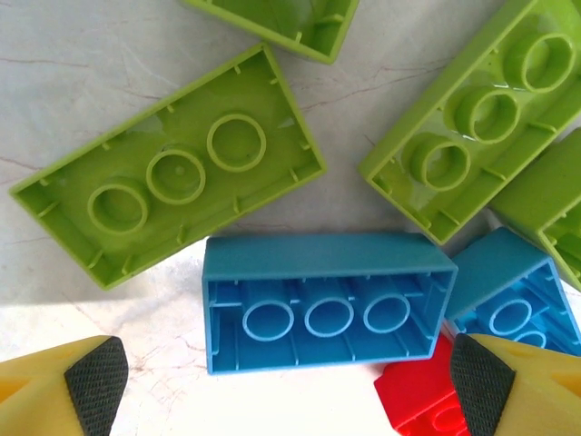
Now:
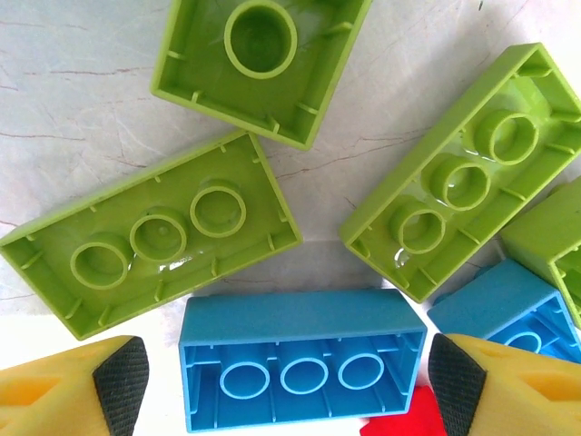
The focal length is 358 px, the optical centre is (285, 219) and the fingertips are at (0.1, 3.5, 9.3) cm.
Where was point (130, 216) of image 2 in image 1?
[145, 153]
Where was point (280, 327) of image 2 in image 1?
[305, 264]
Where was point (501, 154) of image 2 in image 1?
[533, 82]
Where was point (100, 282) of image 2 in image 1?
[120, 228]
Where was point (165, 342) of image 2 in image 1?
[187, 289]
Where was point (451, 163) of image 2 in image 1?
[479, 92]
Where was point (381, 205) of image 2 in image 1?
[405, 136]
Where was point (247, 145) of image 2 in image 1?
[263, 65]
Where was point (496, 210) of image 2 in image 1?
[523, 145]
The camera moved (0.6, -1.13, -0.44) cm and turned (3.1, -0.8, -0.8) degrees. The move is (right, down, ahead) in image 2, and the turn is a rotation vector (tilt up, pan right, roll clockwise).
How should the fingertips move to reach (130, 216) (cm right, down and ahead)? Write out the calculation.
In image 1: (145, 153)
Lens distortion: small
Without the rotation = (145, 153) rotated by (-3.1, 0.8, 0.8) degrees = (153, 171)
Disparity in y = 171 - 216 = -45 px
Pixels from centre = 171 - 219 = -48 px
Depth = (focal length × move down - pixels from centre × move ahead) / disparity = (358 × (-1.13) - (-48) × (-0.44)) / (-45) = (-404.54 - 21.12) / (-45) = -425.66 / (-45) = 9.5 cm
Right of the camera = (x - centre x) × depth / focal length = (130 - 285) × 9.5 / 358 = -4.1 cm
Down from the camera = (y - centre y) × depth / focal length = (216 - 219) × 9.5 / 358 = -0.1 cm
Offset = (right, down, depth) - fingertips = (-4.1, -0.1, 9.5) - (0.1, 3.5, 9.3) = (-4.2, -3.6, 0.2) cm
Is that point where the fingertips would close? no
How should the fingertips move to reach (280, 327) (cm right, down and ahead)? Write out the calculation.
In image 1: (305, 264)
Lens distortion: small
Without the rotation = (305, 264) rotated by (-3.1, 0.8, 0.8) degrees = (309, 284)
Disparity in y = 284 - 327 = -43 px
Pixels from centre = 284 - 219 = 65 px
Depth = (focal length × move down - pixels from centre × move ahead) / disparity = (358 × (-1.13) - 65 × (-0.44)) / (-43) = (-404.54 - (-28.6)) / (-43) = -375.94 / (-43) = 8.7 cm
Right of the camera = (x - centre x) × depth / focal length = (280 - 285) × 8.7 / 358 = -0.1 cm
Down from the camera = (y - centre y) × depth / focal length = (327 - 219) × 8.7 / 358 = 2.6 cm
Offset = (right, down, depth) - fingertips = (-0.1, 2.6, 8.7) - (0.1, 3.5, 9.3) = (-0.2, -0.9, -0.6) cm
Is that point where the fingertips would close? maybe
